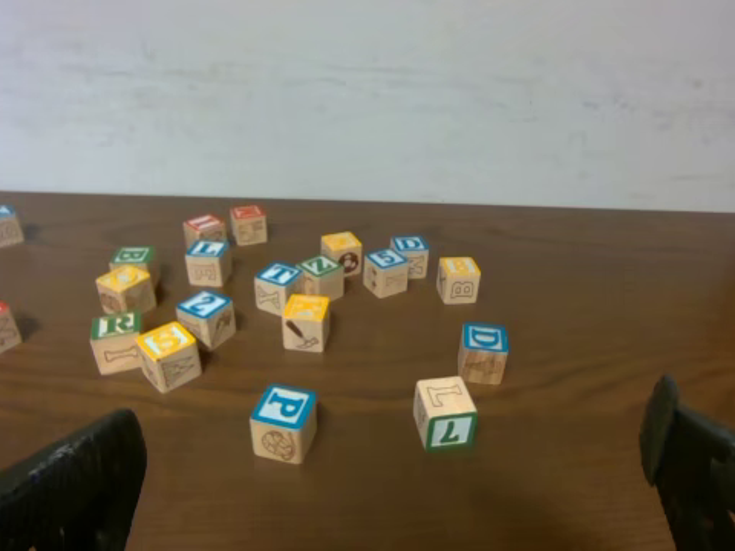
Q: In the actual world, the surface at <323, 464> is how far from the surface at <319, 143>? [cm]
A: Measured point to point, the surface at <323, 464> and the surface at <319, 143> are 40.4 centimeters apart.
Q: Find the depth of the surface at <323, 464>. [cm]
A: The camera sees the surface at <323, 464> at a depth of 28.9 centimeters.
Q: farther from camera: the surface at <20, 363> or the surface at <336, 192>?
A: When the surface at <20, 363> and the surface at <336, 192> are compared by camera distance, the farther is the surface at <336, 192>.
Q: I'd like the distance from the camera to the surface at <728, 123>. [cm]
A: The range from the camera to the surface at <728, 123> is 59.2 centimeters.
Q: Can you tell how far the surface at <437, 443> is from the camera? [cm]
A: The depth at the surface at <437, 443> is 29.6 centimeters.
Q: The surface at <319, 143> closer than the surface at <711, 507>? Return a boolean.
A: False
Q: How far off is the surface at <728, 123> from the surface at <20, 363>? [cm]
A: The segment joining the surface at <20, 363> and the surface at <728, 123> has a length of 77.3 centimeters.
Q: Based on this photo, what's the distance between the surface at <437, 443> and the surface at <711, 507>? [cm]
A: A straight line from the surface at <437, 443> to the surface at <711, 507> would be 22.6 centimeters long.
